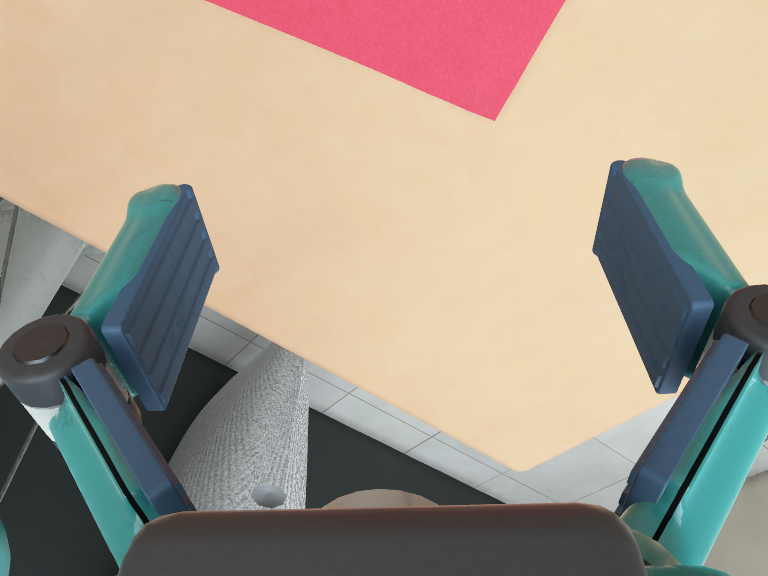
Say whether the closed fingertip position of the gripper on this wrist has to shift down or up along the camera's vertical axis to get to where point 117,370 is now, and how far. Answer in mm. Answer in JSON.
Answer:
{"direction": "down", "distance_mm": 30}

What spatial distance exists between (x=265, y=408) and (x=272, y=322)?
2.701 feet

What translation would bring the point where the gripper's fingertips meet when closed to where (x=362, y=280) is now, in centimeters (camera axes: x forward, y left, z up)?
(34.9, 2.1, -0.9)

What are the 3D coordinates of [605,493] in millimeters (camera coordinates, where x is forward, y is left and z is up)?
(2269, -843, -782)

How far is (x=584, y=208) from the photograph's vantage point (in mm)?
434

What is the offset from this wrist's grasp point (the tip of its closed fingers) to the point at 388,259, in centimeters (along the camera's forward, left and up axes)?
(33.4, 0.0, 0.8)

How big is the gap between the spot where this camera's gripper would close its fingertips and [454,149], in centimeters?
28.2

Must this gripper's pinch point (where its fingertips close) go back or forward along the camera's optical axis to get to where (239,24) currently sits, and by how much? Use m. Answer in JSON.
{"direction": "forward", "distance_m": 0.213}

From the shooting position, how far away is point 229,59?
0.36 m

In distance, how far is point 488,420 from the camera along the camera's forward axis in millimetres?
616

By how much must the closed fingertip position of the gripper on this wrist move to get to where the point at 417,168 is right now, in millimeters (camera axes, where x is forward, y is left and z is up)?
(277, -20, 68)

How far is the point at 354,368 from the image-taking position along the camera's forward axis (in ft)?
1.84

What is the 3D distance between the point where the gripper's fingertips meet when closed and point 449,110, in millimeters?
270

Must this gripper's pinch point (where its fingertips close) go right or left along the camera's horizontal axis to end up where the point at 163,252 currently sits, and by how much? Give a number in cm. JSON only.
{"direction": "left", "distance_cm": 4.7}

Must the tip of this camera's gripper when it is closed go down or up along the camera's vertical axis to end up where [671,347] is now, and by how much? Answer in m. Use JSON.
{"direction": "down", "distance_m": 0.025}

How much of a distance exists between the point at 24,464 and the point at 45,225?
55.6cm

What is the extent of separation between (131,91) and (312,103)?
0.11 meters

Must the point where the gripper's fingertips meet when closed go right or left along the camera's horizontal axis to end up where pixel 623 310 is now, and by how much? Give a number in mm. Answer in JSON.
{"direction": "right", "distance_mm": 46}

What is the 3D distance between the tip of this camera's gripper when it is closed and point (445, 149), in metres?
0.28

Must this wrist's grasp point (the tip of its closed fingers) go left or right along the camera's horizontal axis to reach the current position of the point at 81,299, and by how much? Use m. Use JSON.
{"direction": "left", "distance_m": 0.058}
